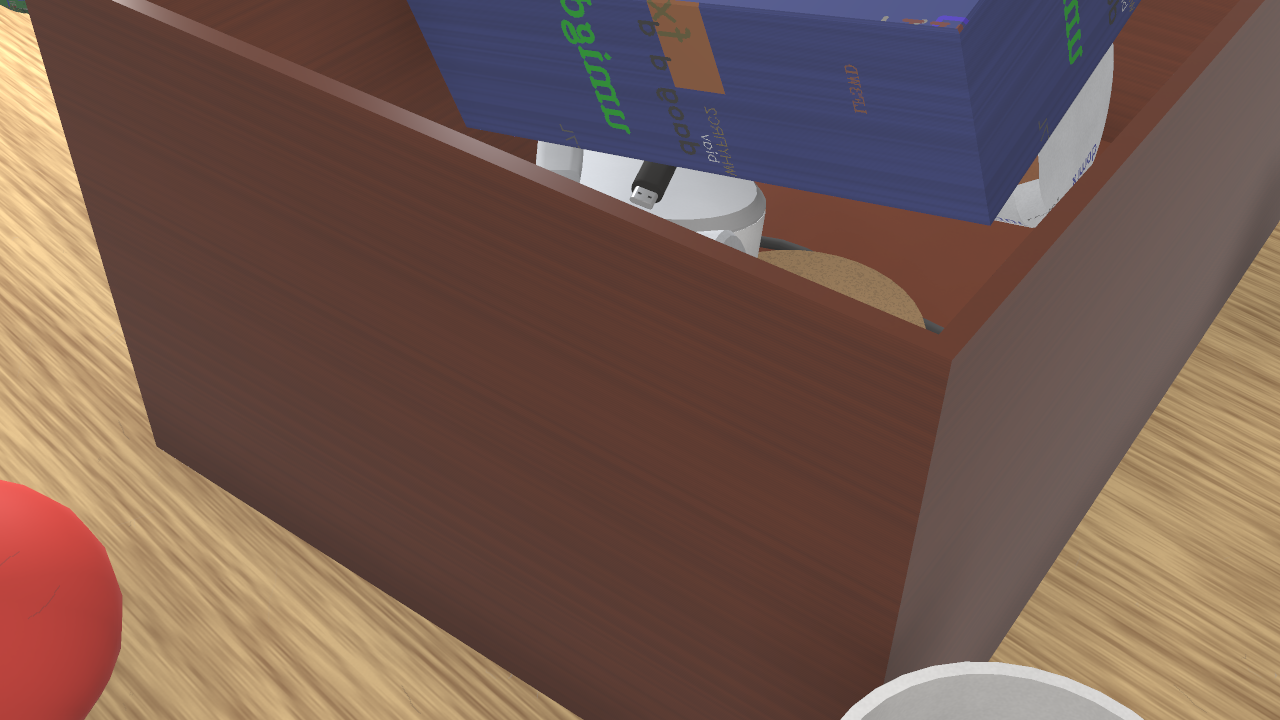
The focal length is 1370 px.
Relative to the camera, the spot at pixel (831, 242) sits at a depth of 54.4 centimetres.
The spot at pixel (1207, 245) appears at a camera distance of 42.2 centimetres.
In camera coordinates, the spot at pixel (901, 212) has a depth of 56.1 centimetres.
Between the spot at pixel (138, 313) and the spot at pixel (594, 410), the one closer to the camera is the spot at pixel (594, 410).
The z-distance from the camera to the spot at pixel (636, 22) is 38.1 centimetres.
